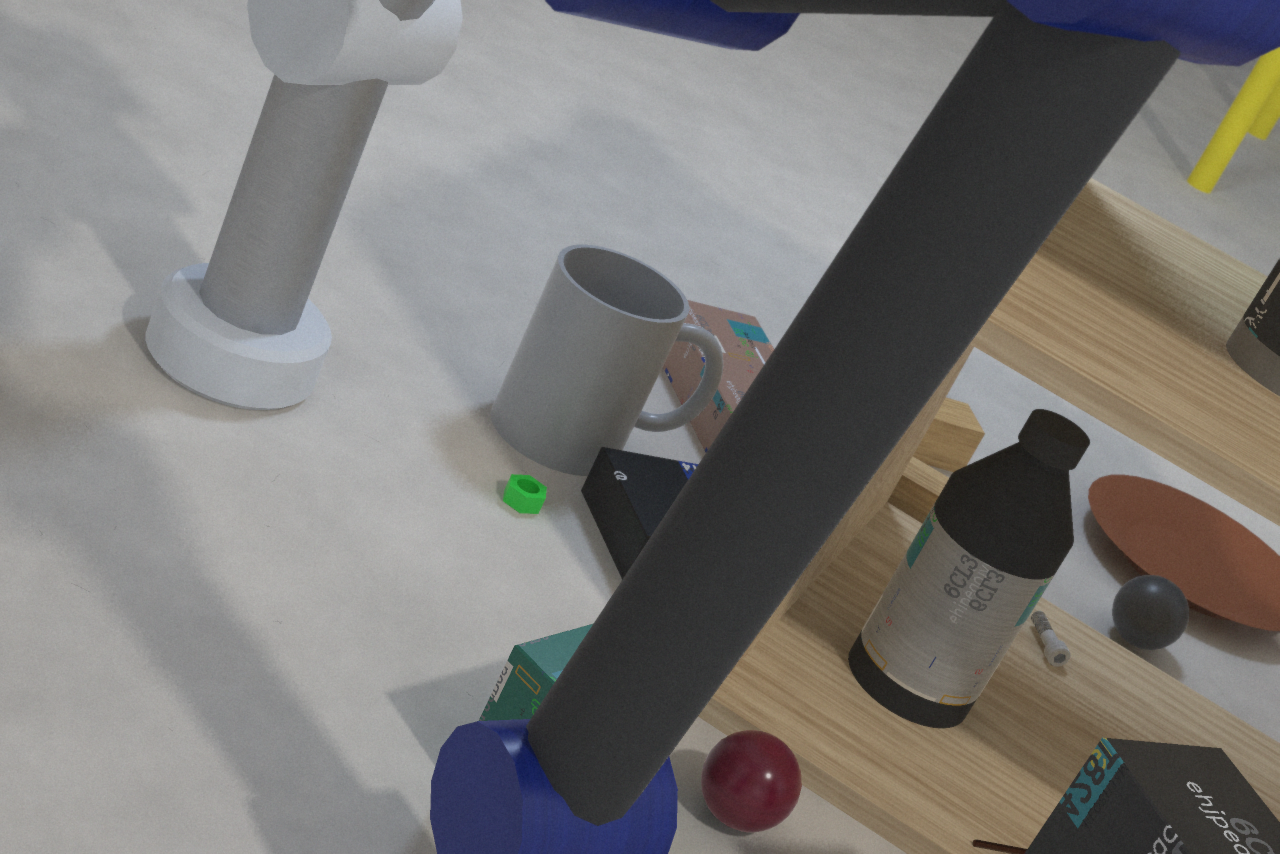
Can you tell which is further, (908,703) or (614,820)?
(908,703)

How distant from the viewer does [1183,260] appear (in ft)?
3.20

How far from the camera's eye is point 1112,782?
67.8 cm

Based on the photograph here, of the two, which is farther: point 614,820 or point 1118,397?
point 1118,397

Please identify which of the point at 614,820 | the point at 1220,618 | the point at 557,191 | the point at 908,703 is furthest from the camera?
the point at 557,191

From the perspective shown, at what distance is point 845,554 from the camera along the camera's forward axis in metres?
1.06

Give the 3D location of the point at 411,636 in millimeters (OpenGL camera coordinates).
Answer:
(-100, -92, -865)

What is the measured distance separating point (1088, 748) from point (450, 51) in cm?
46.6

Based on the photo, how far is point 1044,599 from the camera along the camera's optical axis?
1.11 m

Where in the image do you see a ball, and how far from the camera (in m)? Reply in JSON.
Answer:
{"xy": [751, 781], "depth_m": 0.818}

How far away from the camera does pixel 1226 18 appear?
1.518ft

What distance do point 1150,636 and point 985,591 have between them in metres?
0.24

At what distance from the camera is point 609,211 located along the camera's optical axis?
1.37m

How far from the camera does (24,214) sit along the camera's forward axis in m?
1.04

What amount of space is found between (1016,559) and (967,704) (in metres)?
0.09

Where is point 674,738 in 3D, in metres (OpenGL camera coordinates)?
(0.011, -0.097, -0.614)

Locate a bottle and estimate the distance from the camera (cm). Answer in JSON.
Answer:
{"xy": [972, 576], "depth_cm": 91.0}

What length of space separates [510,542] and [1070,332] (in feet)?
0.97

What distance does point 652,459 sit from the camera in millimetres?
1026
